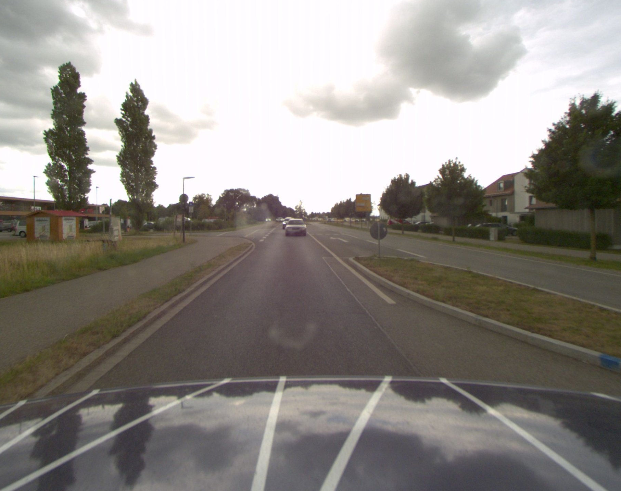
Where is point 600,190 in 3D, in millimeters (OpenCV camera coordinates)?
(11210, -2199, 13116)

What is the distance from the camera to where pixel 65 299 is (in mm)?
6352

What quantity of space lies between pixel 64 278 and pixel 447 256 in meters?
13.8

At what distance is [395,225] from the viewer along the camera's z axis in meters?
58.9

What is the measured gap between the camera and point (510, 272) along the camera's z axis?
1008 centimetres

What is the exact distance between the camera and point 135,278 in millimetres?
8632

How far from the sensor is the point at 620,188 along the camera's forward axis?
13035mm

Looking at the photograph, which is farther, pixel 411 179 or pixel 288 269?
pixel 411 179

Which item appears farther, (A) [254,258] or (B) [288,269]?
(A) [254,258]

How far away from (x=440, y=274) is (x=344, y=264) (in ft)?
10.6

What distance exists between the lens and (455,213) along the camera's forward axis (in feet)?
83.5

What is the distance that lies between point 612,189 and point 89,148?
39.9m

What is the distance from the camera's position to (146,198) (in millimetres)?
28598

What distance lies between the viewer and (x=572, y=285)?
27.7 feet

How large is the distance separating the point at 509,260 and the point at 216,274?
11.2m

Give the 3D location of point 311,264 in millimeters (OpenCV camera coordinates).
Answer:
(-30, 654, 11115)

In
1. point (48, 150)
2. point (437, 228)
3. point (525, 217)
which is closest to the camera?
point (48, 150)

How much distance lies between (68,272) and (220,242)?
12.6 m

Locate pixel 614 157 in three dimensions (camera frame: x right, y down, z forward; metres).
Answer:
(12.05, -3.56, 13.38)

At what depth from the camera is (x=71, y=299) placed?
6384mm

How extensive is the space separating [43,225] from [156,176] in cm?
1151

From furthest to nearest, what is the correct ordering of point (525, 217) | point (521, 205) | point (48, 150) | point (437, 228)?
point (521, 205) → point (525, 217) → point (437, 228) → point (48, 150)

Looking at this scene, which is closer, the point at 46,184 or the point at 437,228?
the point at 46,184
